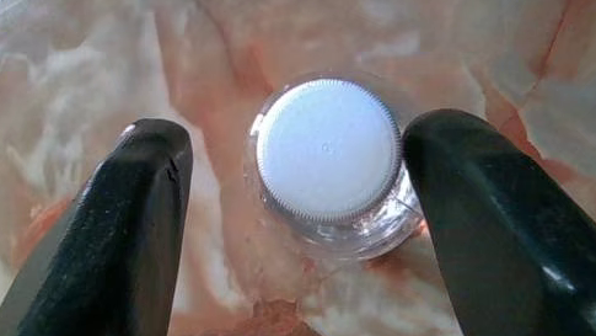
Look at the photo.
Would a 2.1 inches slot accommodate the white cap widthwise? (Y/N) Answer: Y.
